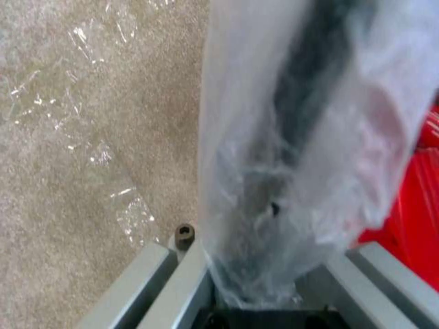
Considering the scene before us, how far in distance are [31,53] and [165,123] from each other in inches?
6.87

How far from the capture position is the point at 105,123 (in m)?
0.287

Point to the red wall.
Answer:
(426, 205)

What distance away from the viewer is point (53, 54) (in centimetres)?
27.6

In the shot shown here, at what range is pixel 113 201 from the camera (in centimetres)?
29.2

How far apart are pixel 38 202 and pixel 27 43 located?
0.149 metres

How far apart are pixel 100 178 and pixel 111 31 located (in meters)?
0.142

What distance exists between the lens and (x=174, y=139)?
297 mm

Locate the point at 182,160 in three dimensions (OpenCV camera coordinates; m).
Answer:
(-0.049, -0.004, 0.299)

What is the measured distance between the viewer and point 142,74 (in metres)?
0.289

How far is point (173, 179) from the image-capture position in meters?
0.300

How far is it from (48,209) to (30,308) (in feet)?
0.330

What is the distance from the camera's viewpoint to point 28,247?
283mm

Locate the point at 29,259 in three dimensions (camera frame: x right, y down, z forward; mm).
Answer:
(-244, 92, 284)

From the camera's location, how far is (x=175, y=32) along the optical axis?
0.291 m
